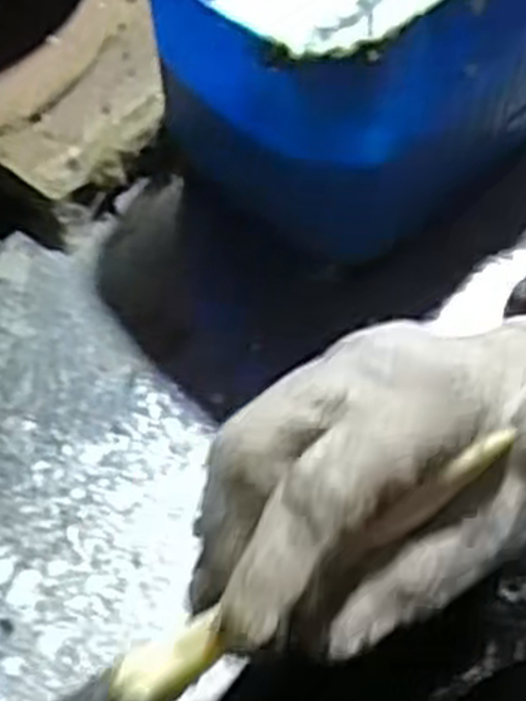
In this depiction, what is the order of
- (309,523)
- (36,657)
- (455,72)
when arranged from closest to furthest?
1. (309,523)
2. (36,657)
3. (455,72)

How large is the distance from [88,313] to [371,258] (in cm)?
13.1

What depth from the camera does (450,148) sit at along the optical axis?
0.47m

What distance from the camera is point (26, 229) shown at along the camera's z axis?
1.756 ft

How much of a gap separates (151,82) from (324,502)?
33.9 centimetres

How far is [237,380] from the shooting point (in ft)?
1.56

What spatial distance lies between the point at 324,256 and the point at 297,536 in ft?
0.81

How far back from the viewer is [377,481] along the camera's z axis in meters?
0.27

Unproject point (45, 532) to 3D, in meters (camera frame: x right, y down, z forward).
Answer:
(-0.086, 0.072, 0.434)

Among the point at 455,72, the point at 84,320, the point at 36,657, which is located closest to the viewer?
the point at 36,657

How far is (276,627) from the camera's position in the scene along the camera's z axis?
26.6 cm

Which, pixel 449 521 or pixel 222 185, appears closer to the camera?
pixel 449 521

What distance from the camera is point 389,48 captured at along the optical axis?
40.4cm

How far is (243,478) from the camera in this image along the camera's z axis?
0.29m

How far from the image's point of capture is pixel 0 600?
0.42 m

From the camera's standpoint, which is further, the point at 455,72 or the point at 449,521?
the point at 455,72

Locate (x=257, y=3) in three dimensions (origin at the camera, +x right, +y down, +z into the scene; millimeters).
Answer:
(-3, -167, 531)

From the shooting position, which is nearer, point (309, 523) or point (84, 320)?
point (309, 523)

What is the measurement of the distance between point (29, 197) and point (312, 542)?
311 mm

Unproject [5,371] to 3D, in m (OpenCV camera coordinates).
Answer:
(-0.114, 0.009, 0.481)

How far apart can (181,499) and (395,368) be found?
17.0 centimetres

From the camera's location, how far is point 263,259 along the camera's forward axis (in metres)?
0.51

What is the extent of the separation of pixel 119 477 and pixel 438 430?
19.7cm
